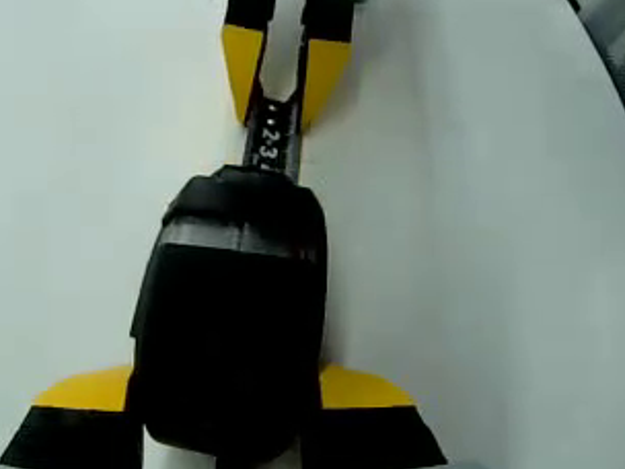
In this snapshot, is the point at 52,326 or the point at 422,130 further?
the point at 422,130

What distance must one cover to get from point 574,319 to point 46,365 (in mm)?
245

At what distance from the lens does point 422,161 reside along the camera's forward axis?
0.22 metres

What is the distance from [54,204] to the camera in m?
0.18

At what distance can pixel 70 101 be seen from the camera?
206 millimetres

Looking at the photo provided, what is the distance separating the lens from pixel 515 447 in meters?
0.16

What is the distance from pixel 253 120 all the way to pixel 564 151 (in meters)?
0.20

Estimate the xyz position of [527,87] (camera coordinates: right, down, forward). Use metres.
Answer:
(0.153, -0.094, 0.263)

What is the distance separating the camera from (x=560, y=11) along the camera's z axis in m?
0.33

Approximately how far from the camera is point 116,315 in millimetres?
163

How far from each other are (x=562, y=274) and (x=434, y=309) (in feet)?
0.26

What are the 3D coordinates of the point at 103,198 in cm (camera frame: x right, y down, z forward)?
(-9.6, -1.5, 18.4)

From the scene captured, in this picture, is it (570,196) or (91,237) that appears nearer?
(91,237)

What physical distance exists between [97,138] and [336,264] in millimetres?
134

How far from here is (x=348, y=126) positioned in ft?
0.73

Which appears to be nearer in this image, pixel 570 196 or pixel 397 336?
pixel 397 336

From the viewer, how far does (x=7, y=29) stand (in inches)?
8.93

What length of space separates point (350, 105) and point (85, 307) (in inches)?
6.62

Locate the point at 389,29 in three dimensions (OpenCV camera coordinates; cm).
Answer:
(5.7, -13.6, 26.9)

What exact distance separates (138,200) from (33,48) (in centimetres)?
14.9

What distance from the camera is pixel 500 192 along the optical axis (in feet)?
0.72
